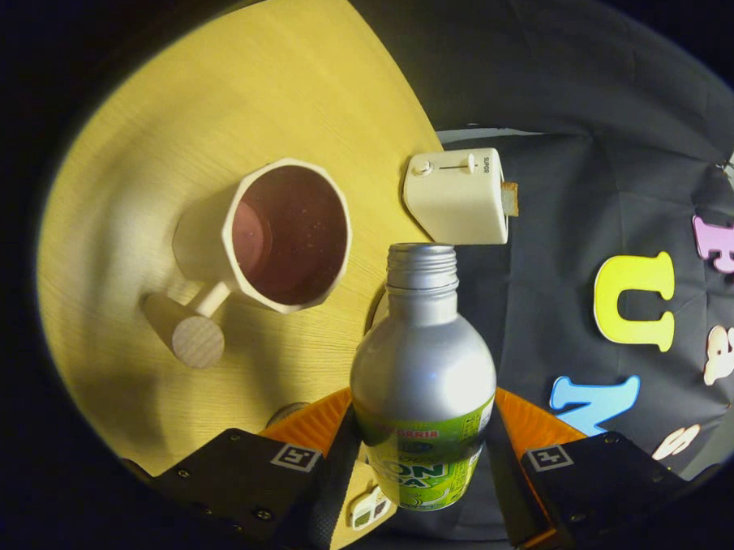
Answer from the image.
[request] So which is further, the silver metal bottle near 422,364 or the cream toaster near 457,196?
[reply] cream toaster
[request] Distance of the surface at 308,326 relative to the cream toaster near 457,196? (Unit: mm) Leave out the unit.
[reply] 311
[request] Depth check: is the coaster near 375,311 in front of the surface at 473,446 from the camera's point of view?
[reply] Nope.
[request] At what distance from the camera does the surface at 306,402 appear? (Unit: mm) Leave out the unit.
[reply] 265
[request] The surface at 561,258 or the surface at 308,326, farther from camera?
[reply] surface at 561,258
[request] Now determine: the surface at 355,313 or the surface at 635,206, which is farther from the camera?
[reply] surface at 635,206
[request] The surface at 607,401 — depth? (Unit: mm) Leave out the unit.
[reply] 392
